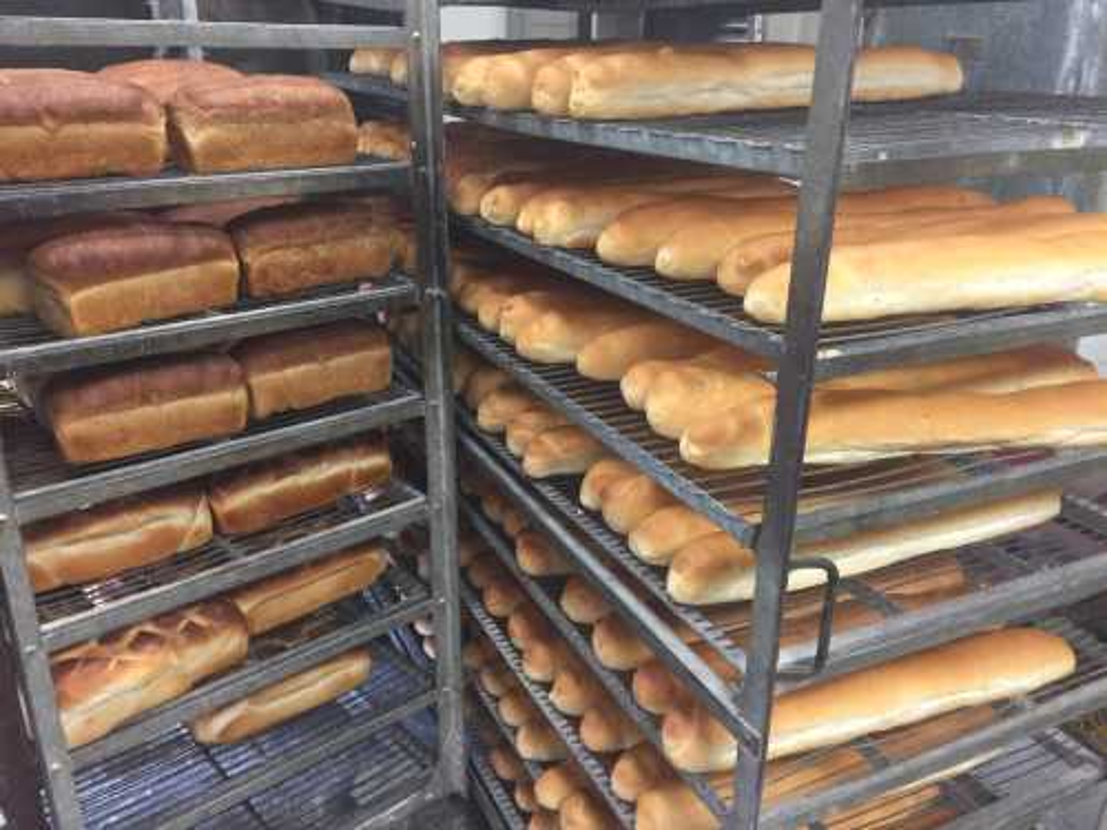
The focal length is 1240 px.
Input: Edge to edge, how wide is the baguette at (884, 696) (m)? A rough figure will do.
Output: about 0.07 metres
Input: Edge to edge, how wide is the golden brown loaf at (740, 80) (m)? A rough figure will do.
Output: about 0.07 metres
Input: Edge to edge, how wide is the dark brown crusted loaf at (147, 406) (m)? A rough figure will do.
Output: about 0.11 metres
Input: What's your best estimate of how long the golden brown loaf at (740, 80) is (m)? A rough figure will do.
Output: about 0.46 metres
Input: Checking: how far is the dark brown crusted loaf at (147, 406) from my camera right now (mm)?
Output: about 1456 millimetres
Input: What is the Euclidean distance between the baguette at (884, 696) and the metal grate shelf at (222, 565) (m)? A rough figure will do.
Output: about 0.81 metres
